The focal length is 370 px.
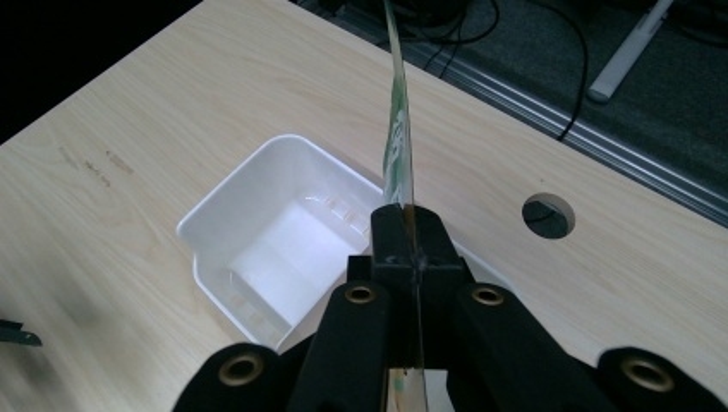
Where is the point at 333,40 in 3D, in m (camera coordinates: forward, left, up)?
(0.486, 0.038, 0.216)

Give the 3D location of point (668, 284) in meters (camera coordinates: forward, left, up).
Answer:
(0.325, -0.268, -0.069)

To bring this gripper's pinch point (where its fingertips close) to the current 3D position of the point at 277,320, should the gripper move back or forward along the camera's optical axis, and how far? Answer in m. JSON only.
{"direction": "forward", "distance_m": 0.221}

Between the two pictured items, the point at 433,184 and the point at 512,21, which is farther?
the point at 512,21

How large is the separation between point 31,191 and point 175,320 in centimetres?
24.5

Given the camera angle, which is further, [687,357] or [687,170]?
[687,170]

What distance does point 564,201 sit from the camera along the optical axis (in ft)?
1.203

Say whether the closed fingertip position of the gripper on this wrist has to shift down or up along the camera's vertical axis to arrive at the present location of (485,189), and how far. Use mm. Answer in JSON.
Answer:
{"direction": "up", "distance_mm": 23}

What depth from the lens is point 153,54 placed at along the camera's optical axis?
0.496 meters

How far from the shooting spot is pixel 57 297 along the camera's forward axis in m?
0.359

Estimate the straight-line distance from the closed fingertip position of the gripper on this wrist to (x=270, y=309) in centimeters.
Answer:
26.0

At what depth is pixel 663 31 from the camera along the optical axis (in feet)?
4.466

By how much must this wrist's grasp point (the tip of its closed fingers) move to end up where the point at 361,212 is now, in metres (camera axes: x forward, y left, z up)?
(0.237, 0.011, 0.001)

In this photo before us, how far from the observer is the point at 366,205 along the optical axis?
1.063 ft

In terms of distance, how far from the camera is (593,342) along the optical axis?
31.0 centimetres

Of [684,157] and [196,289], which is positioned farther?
[684,157]

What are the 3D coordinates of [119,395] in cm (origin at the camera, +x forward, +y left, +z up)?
(31.7, 20.9, -16.3)

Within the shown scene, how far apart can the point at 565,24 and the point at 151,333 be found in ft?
5.390

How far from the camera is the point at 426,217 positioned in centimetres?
10.4

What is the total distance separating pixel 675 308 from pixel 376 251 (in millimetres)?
360

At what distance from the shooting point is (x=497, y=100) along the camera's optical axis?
4.193ft

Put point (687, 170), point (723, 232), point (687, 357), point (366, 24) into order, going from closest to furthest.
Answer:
point (687, 357) → point (723, 232) → point (687, 170) → point (366, 24)

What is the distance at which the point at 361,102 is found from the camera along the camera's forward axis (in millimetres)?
439

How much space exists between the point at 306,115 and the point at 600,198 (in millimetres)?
322

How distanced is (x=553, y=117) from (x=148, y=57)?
46.51 inches

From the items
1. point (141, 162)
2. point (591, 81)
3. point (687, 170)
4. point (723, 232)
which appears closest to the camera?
point (723, 232)

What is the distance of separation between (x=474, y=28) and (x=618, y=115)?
60.4cm
